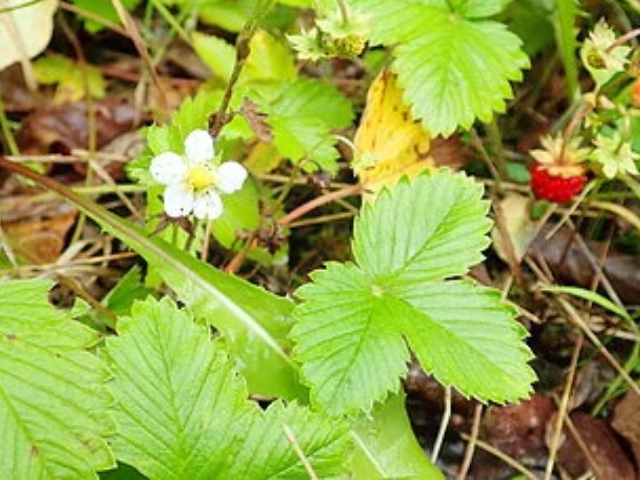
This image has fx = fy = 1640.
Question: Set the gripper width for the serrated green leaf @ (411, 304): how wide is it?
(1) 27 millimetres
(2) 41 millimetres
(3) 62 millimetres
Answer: 2

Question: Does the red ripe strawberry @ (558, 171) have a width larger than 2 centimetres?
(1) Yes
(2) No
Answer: 2

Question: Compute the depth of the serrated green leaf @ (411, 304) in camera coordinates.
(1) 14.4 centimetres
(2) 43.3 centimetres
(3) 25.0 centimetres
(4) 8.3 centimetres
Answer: 3

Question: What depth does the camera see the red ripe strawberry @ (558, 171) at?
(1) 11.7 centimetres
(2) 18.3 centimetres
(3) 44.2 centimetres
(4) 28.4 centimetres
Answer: 4

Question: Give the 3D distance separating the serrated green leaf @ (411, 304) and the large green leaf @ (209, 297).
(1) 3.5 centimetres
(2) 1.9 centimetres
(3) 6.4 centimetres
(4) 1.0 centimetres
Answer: 1

